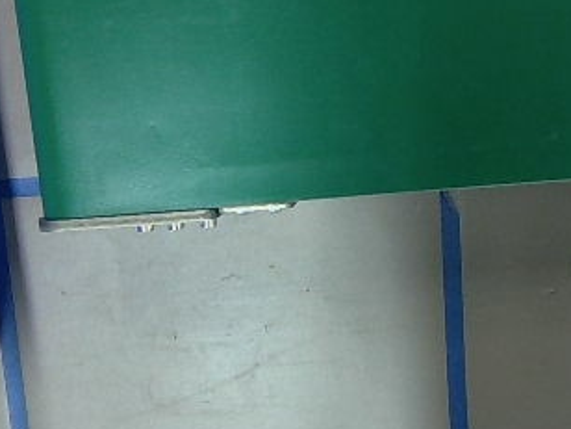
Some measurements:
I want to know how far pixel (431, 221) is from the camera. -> 45.1 centimetres
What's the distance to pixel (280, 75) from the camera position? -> 37.9 centimetres
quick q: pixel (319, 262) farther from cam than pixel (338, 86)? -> yes
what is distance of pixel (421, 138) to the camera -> 37.6 centimetres
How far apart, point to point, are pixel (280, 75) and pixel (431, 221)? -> 12.4 centimetres
